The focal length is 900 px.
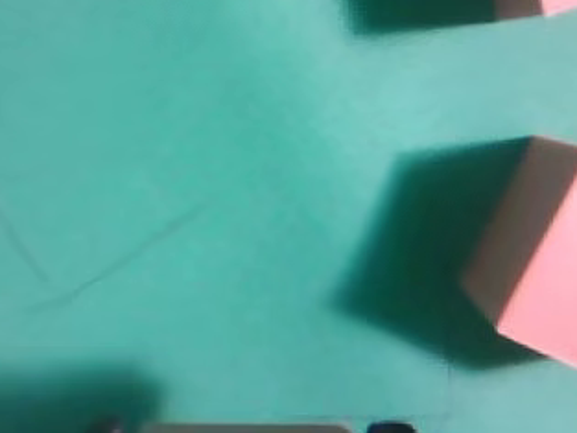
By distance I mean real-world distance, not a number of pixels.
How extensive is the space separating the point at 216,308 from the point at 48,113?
4.6 cm

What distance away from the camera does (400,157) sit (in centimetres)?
16.1

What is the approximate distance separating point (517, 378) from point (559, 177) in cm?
4.7

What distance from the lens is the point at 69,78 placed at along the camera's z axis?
0.520ft

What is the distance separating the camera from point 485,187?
6.35 inches

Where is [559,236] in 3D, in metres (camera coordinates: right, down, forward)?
(0.039, 0.003, 0.133)

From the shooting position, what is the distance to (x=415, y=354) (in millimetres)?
167

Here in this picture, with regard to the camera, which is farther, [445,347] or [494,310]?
[445,347]

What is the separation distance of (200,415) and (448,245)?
5.6 cm

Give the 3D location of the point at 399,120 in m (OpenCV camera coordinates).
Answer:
(0.019, -0.017, 0.160)

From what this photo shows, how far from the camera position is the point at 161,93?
15.9cm

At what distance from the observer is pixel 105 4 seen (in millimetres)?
157

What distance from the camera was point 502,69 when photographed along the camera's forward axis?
0.159 meters

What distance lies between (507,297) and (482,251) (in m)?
0.024

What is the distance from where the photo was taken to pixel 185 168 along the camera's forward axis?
16.1cm

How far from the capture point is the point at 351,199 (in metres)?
0.162

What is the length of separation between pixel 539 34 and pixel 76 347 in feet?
0.327

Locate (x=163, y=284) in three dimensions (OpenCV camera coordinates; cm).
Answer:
(-2.3, 1.3, 16.5)

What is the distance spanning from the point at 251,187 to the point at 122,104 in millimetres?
27

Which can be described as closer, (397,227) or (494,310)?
(494,310)
